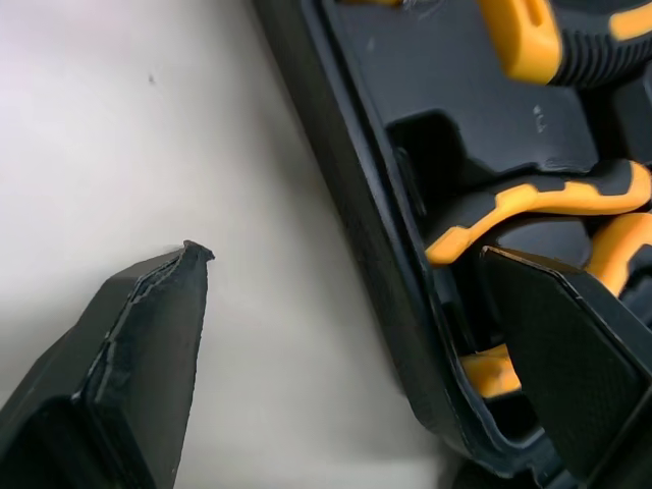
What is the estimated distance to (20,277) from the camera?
8.3 cm

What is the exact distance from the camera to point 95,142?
0.297ft

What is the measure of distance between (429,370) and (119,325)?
0.226 ft

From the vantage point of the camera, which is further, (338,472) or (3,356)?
(338,472)

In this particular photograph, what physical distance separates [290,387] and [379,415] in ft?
0.090

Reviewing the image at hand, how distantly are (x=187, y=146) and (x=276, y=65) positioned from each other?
0.033 metres

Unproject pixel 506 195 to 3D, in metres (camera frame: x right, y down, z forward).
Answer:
(0.047, -0.013, 0.104)

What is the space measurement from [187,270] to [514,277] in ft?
0.230

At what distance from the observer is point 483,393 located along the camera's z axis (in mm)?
95

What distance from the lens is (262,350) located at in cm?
10.0

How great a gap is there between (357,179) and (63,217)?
6.6 cm

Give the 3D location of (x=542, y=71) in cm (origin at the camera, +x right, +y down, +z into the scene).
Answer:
(6.3, -5.1, 11.5)

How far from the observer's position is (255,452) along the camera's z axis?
98 mm

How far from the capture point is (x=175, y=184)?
9.6 centimetres

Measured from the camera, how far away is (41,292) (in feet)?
0.276

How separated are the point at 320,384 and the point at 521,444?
5.2 cm

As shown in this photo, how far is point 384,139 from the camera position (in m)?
0.088

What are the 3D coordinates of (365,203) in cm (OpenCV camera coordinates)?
(0.9, -1.0, 9.3)

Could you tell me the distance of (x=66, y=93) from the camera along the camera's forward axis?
9.0cm

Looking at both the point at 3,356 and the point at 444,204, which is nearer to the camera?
the point at 3,356
